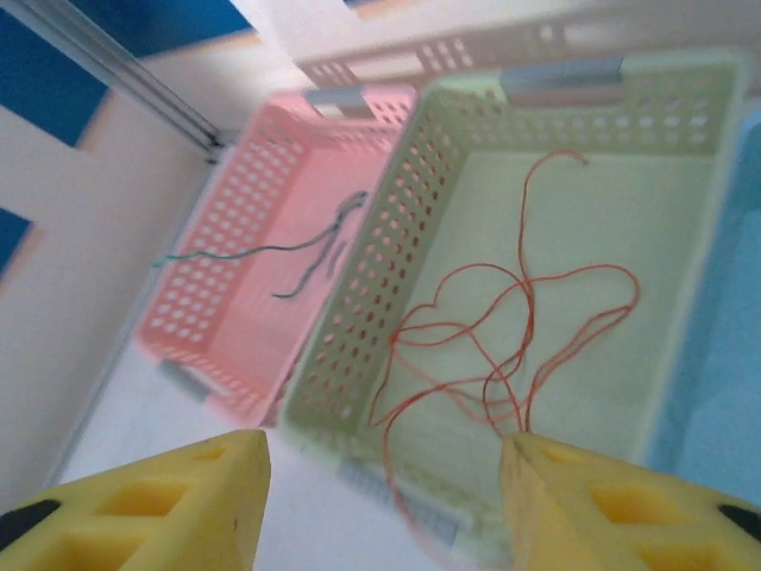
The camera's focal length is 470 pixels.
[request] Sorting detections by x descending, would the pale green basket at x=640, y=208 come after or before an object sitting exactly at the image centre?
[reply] before
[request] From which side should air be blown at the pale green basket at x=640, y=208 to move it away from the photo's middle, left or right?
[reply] left
